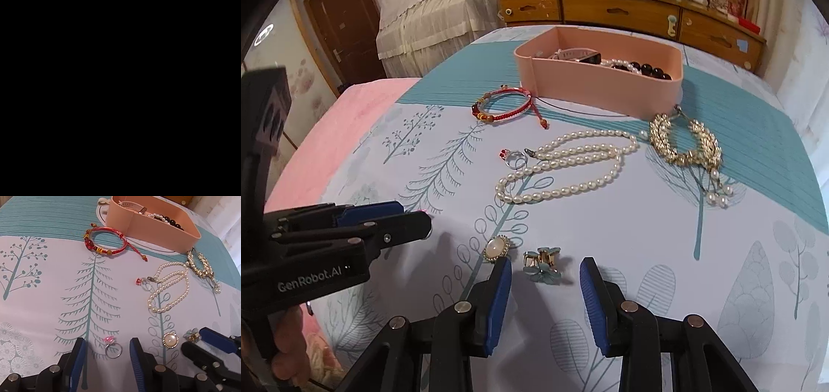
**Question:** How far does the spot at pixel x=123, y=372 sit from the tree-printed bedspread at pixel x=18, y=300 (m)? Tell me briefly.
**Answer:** 0.133 m

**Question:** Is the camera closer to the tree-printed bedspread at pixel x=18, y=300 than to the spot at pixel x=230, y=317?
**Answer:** yep

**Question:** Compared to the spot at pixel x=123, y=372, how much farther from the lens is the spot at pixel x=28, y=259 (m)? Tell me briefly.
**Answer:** Around 0.028 m, I think.

